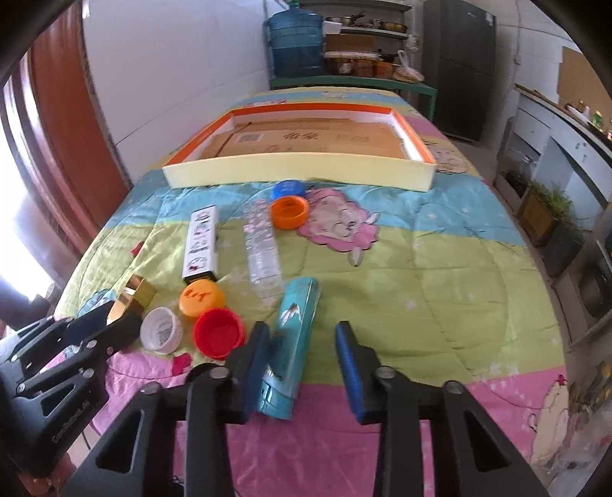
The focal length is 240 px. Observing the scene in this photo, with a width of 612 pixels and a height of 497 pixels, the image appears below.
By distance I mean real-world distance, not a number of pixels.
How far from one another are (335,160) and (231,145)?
0.179m

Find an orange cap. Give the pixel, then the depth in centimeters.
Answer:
(288, 212), 19.3 centimeters

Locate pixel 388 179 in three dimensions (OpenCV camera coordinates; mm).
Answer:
(84, -87, 210)

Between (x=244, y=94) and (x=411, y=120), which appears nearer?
(x=411, y=120)

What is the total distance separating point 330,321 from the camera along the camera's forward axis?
136mm

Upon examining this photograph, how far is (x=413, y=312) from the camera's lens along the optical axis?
5.32 inches

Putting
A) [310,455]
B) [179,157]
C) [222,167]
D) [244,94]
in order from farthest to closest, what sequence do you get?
1. [244,94]
2. [179,157]
3. [222,167]
4. [310,455]

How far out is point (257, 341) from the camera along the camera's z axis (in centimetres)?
10.0

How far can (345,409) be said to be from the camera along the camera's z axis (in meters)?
0.104

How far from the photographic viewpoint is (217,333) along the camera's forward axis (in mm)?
130

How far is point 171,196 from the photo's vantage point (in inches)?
9.38

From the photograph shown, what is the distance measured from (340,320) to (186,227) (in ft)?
0.533

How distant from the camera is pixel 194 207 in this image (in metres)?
0.217

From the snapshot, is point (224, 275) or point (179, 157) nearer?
point (224, 275)

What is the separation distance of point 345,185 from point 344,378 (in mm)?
181

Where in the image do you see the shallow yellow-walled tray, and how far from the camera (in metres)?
(298,170), 0.218 metres

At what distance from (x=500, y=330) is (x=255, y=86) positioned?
100.3 centimetres

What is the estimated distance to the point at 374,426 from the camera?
0.096 m

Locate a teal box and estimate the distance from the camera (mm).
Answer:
[294,336], 119 mm

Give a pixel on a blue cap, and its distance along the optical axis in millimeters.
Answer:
(287, 189), 200 millimeters

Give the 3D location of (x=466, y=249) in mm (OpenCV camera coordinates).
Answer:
(137, -16, 164)
